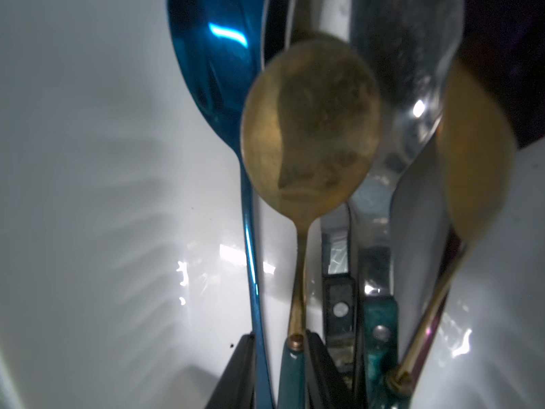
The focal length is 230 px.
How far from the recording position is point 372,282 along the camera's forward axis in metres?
0.089

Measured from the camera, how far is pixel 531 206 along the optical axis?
0.074 m

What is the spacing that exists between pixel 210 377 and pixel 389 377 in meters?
0.107

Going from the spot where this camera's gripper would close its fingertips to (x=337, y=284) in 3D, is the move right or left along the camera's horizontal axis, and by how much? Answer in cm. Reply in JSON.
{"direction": "right", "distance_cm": 2.6}

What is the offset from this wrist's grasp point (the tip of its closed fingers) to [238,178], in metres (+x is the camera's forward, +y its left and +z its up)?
(0.001, 0.014, 0.063)

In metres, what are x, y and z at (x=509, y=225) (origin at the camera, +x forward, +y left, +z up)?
(0.078, -0.080, -0.007)

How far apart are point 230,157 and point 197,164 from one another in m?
0.015

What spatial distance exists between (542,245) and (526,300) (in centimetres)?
2.1

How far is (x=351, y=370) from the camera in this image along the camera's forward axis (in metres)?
0.095

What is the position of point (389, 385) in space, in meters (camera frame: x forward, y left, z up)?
(0.084, -0.043, -0.062)

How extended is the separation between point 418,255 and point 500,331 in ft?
0.142

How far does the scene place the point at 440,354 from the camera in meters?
0.098

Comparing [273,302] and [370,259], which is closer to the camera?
[370,259]

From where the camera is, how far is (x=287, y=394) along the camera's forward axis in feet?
0.321

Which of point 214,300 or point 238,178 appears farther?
point 214,300

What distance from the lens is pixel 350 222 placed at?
0.089 meters

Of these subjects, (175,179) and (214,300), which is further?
(214,300)

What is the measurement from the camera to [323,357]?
2.98 inches

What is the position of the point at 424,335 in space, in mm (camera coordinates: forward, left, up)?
(84, -56, -45)

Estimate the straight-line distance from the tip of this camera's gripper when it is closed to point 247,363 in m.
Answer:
0.022

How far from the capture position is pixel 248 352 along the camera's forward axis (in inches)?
3.13

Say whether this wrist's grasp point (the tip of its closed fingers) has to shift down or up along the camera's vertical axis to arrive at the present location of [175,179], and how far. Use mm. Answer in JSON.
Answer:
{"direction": "up", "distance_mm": 63}

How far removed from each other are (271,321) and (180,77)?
107 millimetres

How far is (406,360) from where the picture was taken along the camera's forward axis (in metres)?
0.086

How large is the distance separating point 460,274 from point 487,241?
15 mm
